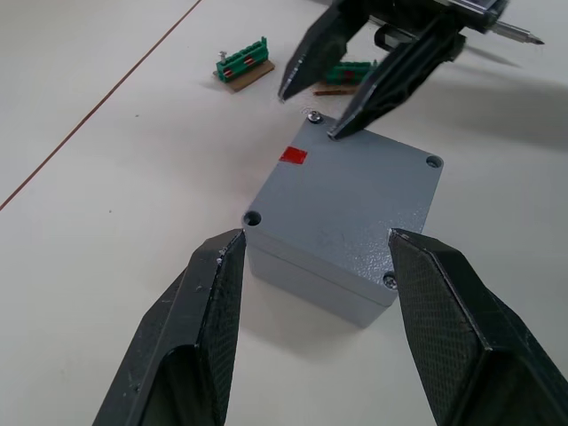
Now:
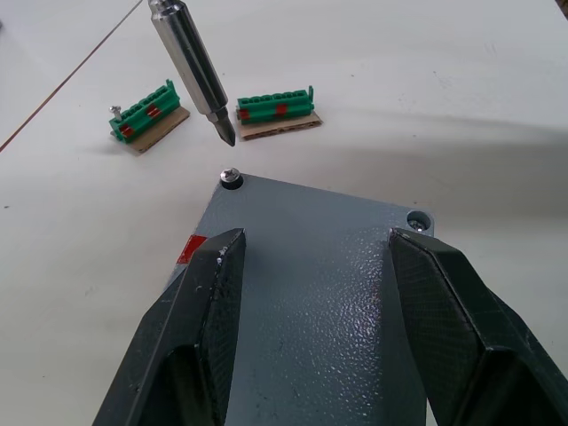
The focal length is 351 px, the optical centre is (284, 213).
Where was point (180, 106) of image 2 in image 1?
[268, 59]
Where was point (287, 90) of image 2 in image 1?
[356, 60]
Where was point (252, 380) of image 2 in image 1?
[318, 226]
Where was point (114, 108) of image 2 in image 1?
[221, 53]
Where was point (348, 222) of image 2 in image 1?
[388, 154]
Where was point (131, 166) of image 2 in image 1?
[228, 101]
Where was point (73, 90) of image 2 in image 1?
[183, 33]
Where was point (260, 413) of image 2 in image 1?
[320, 241]
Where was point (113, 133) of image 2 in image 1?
[215, 73]
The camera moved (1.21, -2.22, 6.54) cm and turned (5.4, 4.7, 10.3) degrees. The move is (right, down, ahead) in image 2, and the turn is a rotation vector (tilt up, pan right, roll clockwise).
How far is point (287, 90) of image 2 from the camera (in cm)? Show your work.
In image 1: (356, 60)
Lens distortion: small
Corrected for the turn = (356, 60) rotated by (-5.4, -4.7, -10.3) degrees = (300, 92)
Shift in x = 300 - 287 = 13 px
Pixels from centre = 300 - 284 = 16 px
Depth = (focal length × move right - pixels from centre × move ahead) / shift = (351 × 1.21 - 16 × 6.54) / 13 = (424.71 - 104.64) / 13 = 320.07 / 13 = 24.6 cm
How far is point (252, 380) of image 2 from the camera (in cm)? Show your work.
In image 1: (318, 226)
Lens distortion: small
Corrected for the turn = (318, 226) rotated by (-5.4, -4.7, -10.3) degrees = (294, 255)
Shift in y = 255 - 380 = -125 px
Pixels from centre = 255 - 213 = 42 px
Depth = (focal length × move down - pixels from centre × move ahead) / shift = (351 × (-2.22) - 42 × 6.54) / (-125) = (-779.22 - 274.68) / (-125) = -1053.9 / (-125) = 8.4 cm
